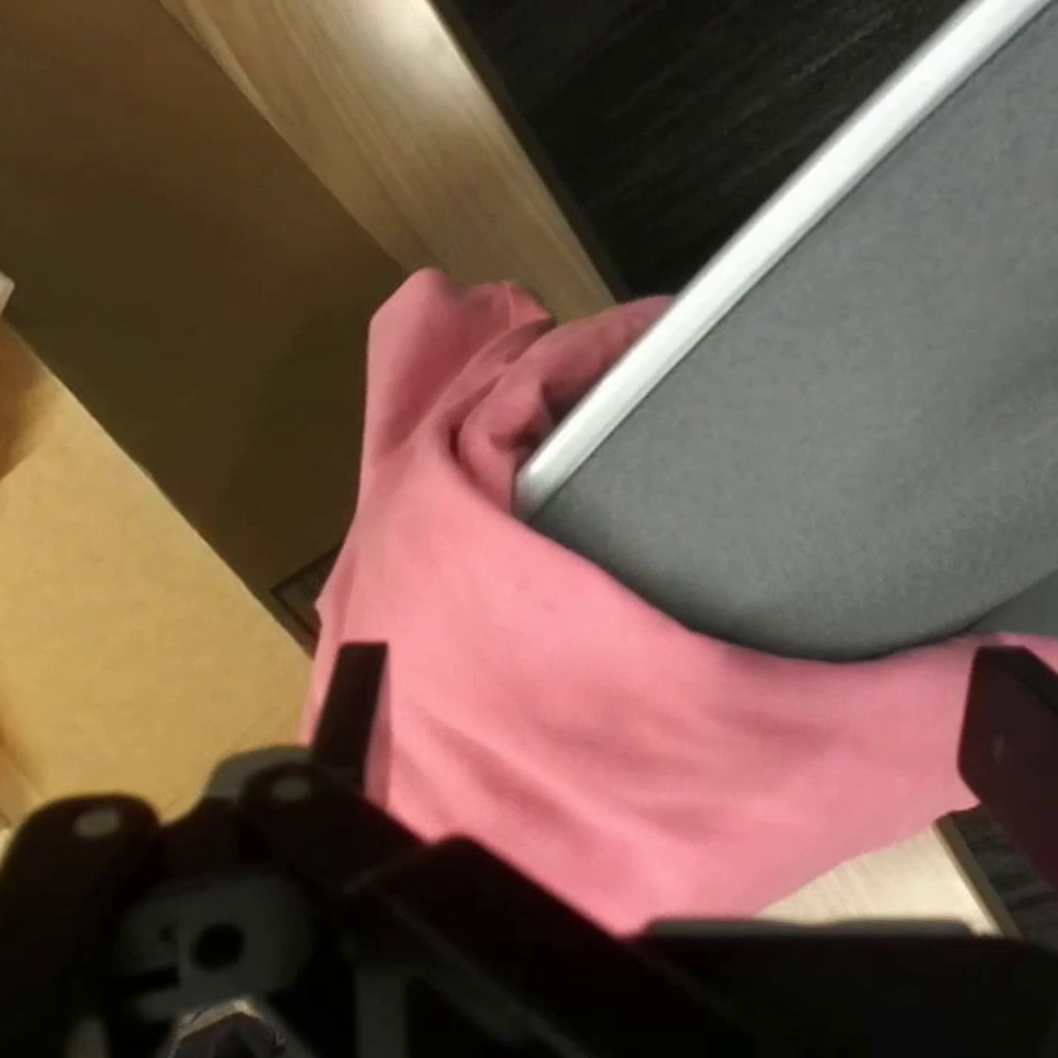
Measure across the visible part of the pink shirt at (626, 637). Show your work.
Real size ≈ 16.1 cm
Endpoints: (364, 422), (882, 847)
Size in pixels = √((882 − 364)² + (847 − 422)²) = 670 px
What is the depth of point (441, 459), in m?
0.21
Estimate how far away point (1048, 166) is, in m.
0.15
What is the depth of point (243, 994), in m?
0.12
